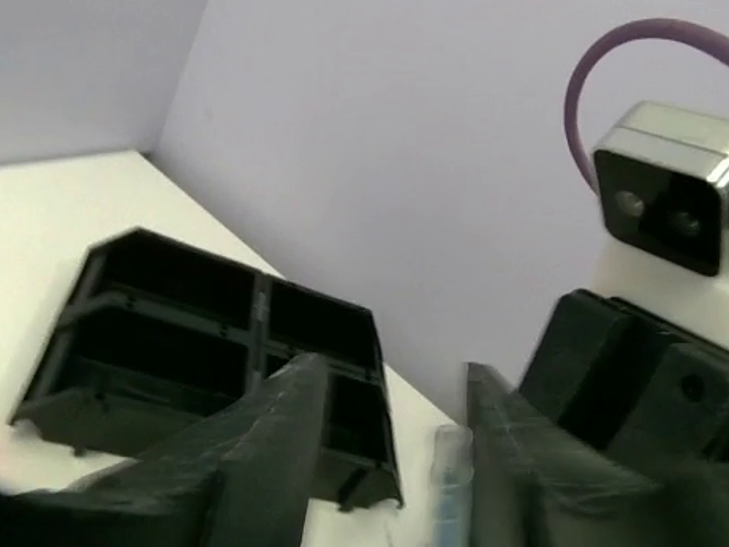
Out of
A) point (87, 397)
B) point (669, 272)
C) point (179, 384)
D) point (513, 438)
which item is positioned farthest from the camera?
point (179, 384)

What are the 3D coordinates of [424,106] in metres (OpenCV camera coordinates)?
(0.074, -0.202, 0.760)

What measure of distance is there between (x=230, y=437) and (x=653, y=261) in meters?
0.144

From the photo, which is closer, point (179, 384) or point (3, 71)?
point (179, 384)

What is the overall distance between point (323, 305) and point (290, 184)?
217 mm

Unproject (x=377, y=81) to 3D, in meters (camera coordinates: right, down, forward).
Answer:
(0.017, -0.237, 0.780)

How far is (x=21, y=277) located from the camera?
2.152ft

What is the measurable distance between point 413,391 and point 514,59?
1.406ft

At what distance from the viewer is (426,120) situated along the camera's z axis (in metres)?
0.764

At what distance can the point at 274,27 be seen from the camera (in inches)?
32.58

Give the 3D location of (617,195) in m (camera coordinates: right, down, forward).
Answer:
(0.075, -0.023, 0.178)

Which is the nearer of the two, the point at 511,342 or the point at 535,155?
the point at 535,155

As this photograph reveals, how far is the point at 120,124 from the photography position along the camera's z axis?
890 mm

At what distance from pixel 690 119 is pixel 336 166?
0.691 m

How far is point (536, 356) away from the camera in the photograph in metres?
0.186

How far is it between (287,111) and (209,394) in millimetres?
402

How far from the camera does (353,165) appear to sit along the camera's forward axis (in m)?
0.827

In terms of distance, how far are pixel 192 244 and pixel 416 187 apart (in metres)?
0.303

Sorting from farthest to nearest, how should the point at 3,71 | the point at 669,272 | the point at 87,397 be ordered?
1. the point at 3,71
2. the point at 87,397
3. the point at 669,272

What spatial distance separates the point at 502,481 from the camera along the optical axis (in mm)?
78

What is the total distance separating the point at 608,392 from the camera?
0.184 metres

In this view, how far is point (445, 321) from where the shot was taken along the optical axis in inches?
32.52

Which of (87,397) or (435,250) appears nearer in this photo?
(87,397)
